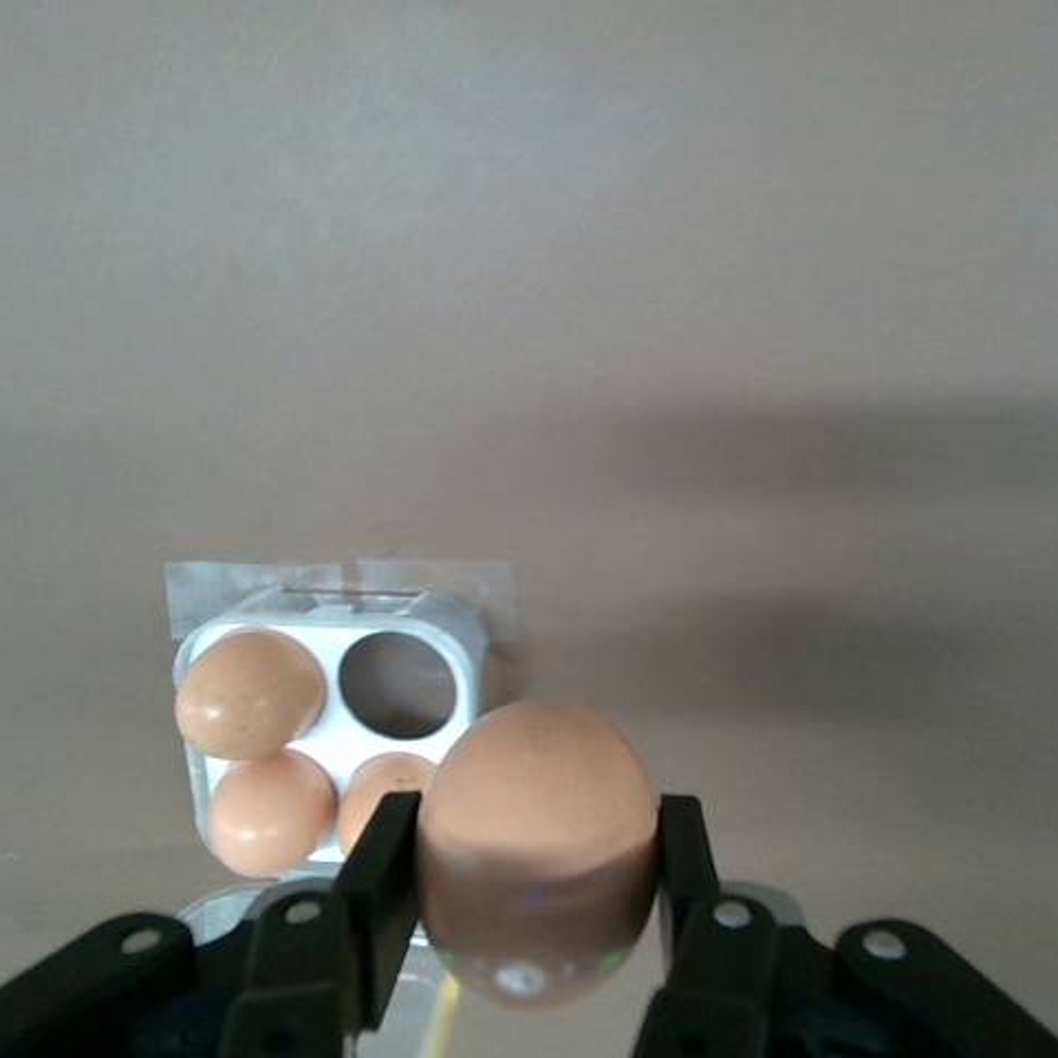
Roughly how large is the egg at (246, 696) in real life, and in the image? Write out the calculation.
True span ≈ 4.5 cm
Edges: (185, 739), (308, 653)
Apparent span = √((308 − 185)² + (739 − 653)²) = 150 px
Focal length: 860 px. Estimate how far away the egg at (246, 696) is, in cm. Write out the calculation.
Distance from the camera = focal length × true span ÷ apparent span = 860 × 4.5 ÷ 150 = 25.8 cm
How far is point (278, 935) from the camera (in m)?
0.111
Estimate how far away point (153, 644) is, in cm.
32.5
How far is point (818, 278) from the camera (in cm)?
27.3
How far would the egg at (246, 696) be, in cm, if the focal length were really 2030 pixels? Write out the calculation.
Distance from the camera = focal length × true span ÷ apparent span = 2030 × 4.5 ÷ 150 = 60.9 cm
